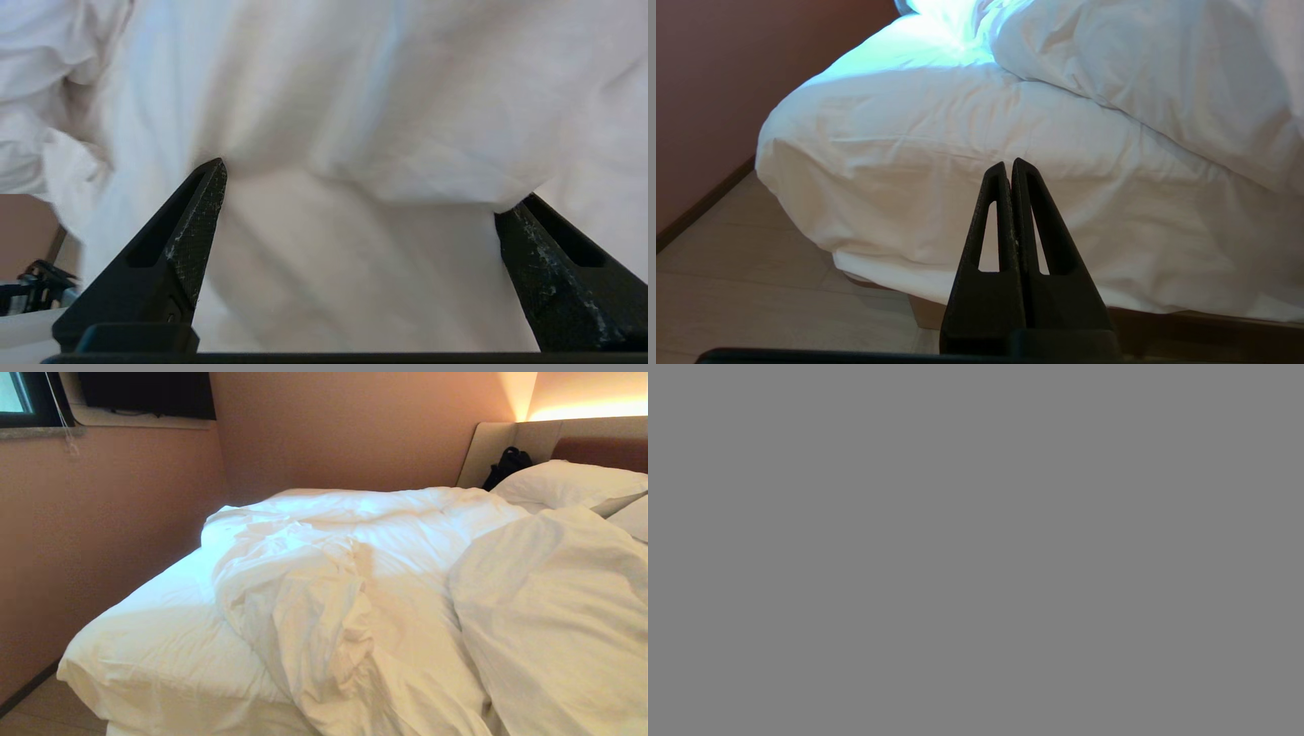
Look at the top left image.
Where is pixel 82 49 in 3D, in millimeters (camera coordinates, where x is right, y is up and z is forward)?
(-342, 190, 459)

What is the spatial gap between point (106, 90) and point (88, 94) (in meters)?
0.036

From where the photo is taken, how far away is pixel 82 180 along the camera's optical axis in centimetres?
42.8

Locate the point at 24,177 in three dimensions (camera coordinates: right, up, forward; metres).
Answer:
(-0.378, 0.008, 0.409)

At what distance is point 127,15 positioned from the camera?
0.480m

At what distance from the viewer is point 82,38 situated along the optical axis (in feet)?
1.493

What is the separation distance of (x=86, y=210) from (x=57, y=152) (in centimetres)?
8.3

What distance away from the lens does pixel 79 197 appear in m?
0.423

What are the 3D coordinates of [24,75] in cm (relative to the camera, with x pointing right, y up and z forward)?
(-37.1, 13.3, 40.1)

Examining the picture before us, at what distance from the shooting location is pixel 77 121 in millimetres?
479

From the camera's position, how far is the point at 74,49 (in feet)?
1.468

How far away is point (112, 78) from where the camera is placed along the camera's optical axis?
1.550 feet

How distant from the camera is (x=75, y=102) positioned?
475mm

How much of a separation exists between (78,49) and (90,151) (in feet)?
0.478

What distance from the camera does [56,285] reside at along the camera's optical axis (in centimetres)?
69.9
